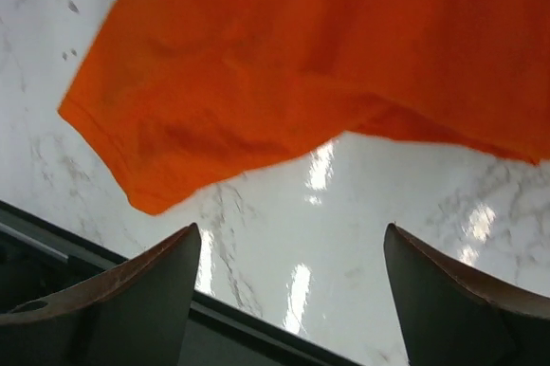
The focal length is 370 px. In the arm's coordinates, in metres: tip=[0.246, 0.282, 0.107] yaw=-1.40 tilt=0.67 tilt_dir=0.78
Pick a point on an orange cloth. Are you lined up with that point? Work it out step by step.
Orange cloth: at (229, 64)
Going straight down, the gripper lands at: (355, 171)
Error right in the image ≈ -0.072 m
Error up in the image ≈ 0.065 m
Image right, in the arm's axes = (cos(yaw), sin(yaw)) = (cos(-1.40), sin(-1.40)) = (0.170, -0.985)
Image up, in the arm's axes = (-sin(yaw), cos(yaw)) = (0.985, 0.170)
Move = error right × image right + error up × image up = -0.072 × (0.170, -0.985) + 0.065 × (0.985, 0.170) = (0.052, 0.082) m
New position = tip + move = (0.246, 0.282) + (0.052, 0.082) = (0.298, 0.364) m
Length of the move = √(0.052² + 0.082²) = 0.097 m
Lined up (within 0.02 m)? 0.097 ≥ 0.02, so no
